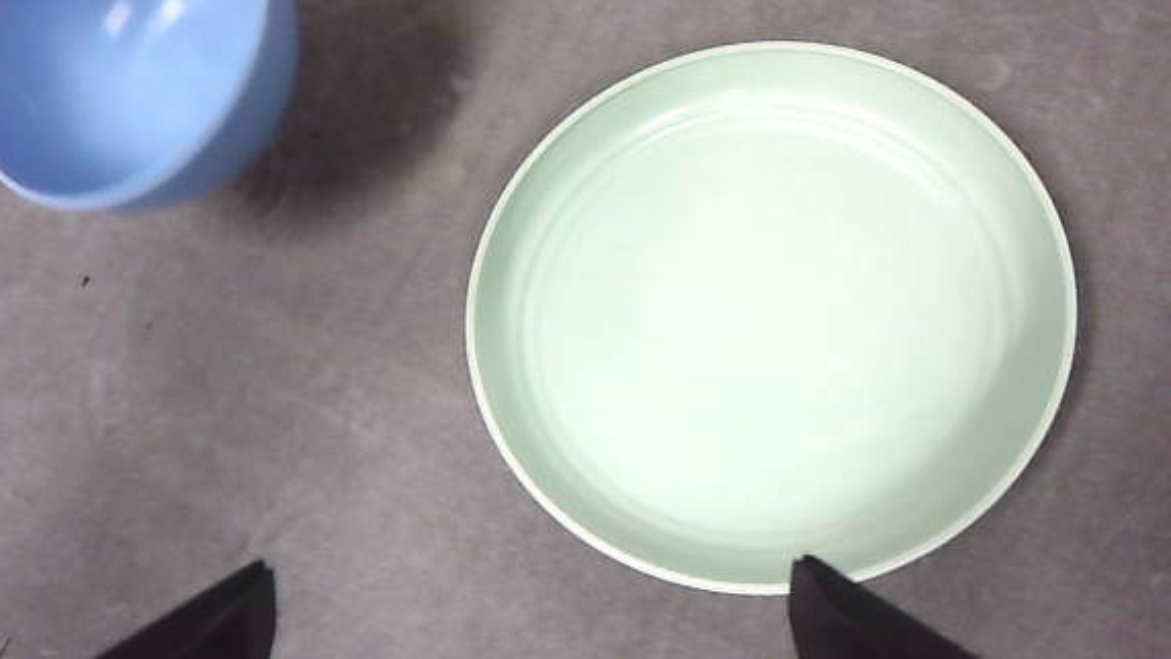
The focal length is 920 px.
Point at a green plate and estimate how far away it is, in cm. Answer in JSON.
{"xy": [772, 297], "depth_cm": 33.5}
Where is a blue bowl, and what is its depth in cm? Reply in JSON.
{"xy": [127, 82], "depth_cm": 39.4}
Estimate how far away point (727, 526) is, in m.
0.313
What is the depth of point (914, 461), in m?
0.305
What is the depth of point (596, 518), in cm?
31.6
